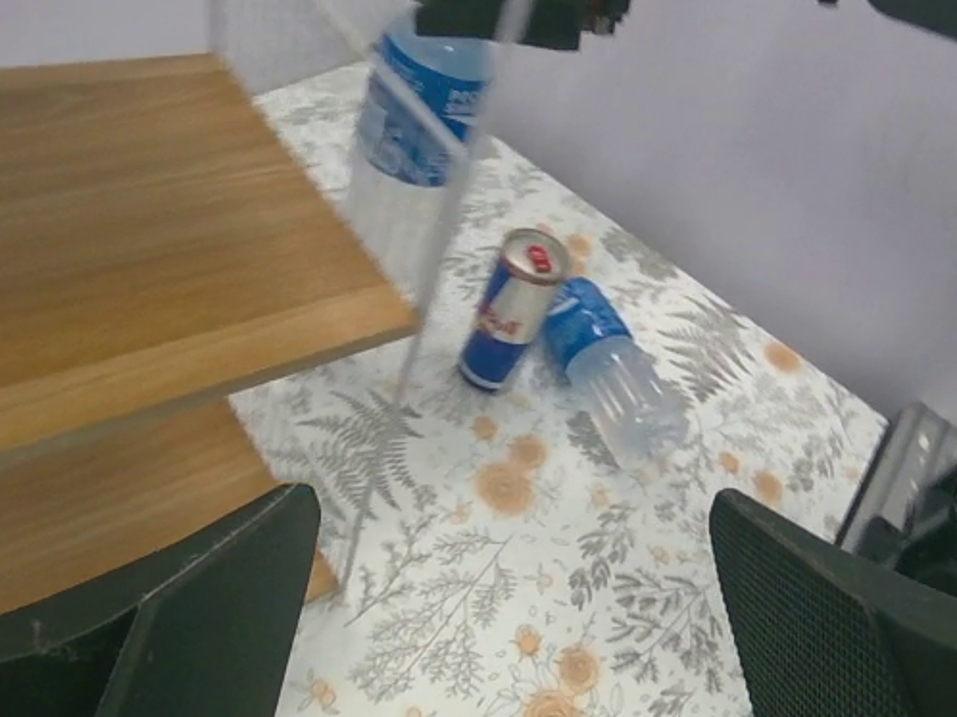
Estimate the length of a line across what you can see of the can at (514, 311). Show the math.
Real span ≈ 4.8 cm
Opposite edges: (483, 296), (541, 325)
Span in pixels = √((541 - 483)² + (325 - 296)²) = 65 px
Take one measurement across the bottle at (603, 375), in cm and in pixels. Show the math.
Real span ≈ 6.4 cm
Opposite edges: (578, 393), (642, 350)
Span in pixels = √((642 - 578)² + (393 - 350)²) = 77 px
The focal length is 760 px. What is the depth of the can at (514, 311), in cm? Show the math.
Distance = focal length · real span / span in pixels = 760 · 4.8 / 65 = 56.1 cm
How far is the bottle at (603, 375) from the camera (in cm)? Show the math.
Distance = focal length · real span / span in pixels = 760 · 6.4 / 77 = 63.2 cm
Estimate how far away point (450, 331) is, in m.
0.65
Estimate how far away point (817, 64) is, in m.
0.67
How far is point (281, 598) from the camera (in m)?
0.13
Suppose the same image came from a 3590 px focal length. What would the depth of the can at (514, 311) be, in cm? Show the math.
Distance = focal length · real span / span in pixels = 3590 · 4.8 / 65 = 265.1 cm
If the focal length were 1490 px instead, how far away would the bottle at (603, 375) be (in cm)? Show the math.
Distance = focal length · real span / span in pixels = 1490 · 6.4 / 77 = 123.8 cm
